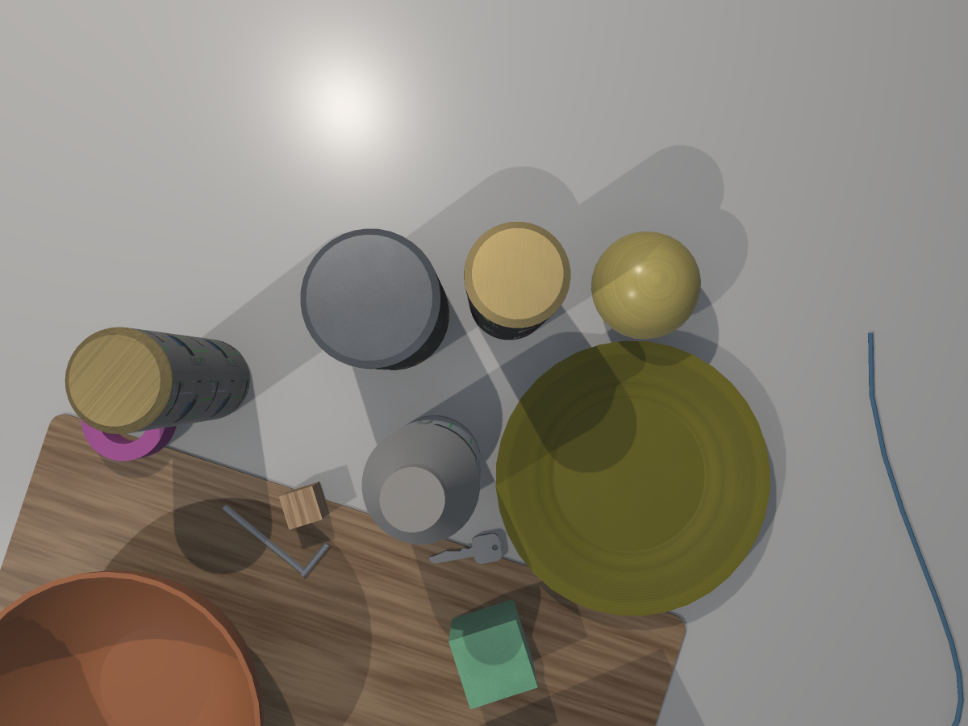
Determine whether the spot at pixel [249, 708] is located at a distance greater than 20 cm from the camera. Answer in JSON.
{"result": true}

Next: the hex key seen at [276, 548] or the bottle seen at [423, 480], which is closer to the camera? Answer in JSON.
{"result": "bottle"}

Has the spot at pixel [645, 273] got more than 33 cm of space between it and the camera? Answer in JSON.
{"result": true}

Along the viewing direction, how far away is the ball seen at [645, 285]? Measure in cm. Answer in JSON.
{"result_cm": 44.3}

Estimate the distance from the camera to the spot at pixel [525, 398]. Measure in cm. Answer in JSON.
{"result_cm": 48.9}

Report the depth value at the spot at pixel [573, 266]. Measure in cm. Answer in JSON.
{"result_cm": 51.0}

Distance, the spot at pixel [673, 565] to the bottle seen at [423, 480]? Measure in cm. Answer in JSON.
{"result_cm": 22.1}

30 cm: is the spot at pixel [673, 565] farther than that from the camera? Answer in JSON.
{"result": true}

